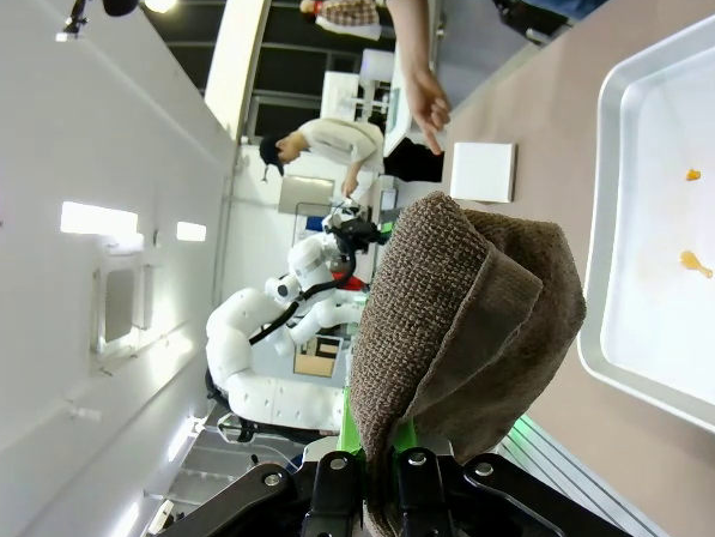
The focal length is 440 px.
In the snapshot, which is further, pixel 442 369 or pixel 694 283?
pixel 694 283

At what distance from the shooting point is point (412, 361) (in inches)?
4.23

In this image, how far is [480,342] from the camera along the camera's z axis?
0.11m

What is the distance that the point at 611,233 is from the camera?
1.433ft

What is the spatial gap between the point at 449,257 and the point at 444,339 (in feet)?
0.07

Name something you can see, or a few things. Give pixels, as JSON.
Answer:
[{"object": "ceiling lamp", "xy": [161, 0]}]

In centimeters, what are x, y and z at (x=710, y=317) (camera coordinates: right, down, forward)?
(31.0, 3.9, 29.1)

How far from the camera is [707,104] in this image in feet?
0.94

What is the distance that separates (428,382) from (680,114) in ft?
1.40

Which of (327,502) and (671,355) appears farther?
(671,355)

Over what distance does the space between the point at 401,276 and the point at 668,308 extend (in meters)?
0.38

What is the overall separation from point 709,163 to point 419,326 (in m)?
0.38

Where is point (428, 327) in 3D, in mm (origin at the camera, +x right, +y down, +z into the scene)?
(17, 15, 106)

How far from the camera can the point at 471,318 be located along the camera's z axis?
0.11 metres

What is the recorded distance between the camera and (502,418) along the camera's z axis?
5.79 inches

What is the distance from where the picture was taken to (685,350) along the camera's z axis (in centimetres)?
31.7

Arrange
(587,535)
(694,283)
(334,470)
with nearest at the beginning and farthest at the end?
(587,535) < (334,470) < (694,283)

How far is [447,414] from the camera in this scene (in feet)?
0.44
